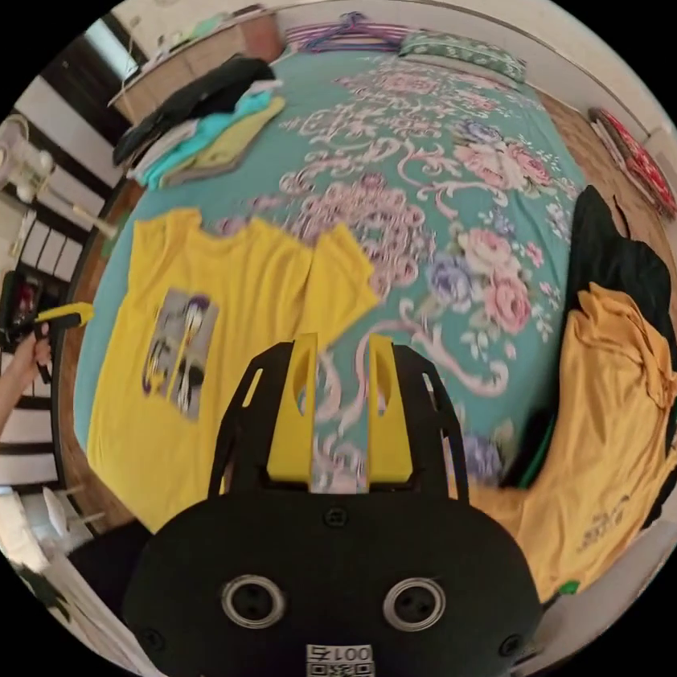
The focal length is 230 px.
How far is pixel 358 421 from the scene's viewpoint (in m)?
0.26

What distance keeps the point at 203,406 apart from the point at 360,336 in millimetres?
249

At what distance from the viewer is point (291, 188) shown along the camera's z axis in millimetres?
349

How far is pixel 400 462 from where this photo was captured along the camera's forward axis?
62mm

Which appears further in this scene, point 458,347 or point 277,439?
point 458,347

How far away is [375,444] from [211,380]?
30.3 cm

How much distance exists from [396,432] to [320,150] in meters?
0.50

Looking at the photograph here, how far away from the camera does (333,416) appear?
267 mm

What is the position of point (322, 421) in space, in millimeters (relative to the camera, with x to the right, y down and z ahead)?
(-19, 102, 267)

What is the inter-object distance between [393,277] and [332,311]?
0.09 m

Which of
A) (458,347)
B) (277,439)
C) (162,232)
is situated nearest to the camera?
(277,439)

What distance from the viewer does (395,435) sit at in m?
0.07

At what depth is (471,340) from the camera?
0.26 m

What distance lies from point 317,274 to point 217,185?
345 millimetres

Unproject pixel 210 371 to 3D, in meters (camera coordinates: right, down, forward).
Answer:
(-0.187, 0.047, 0.298)

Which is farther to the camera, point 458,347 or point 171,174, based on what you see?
point 171,174

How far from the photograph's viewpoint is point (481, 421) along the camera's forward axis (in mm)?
244

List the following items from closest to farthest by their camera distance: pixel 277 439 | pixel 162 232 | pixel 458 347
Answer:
pixel 277 439 < pixel 458 347 < pixel 162 232

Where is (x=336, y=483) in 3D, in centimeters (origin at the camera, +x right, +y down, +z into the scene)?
(-0.2, 18.1, 25.0)

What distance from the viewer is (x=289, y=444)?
0.07 metres

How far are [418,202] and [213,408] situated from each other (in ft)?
1.44

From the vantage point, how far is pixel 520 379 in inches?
9.71
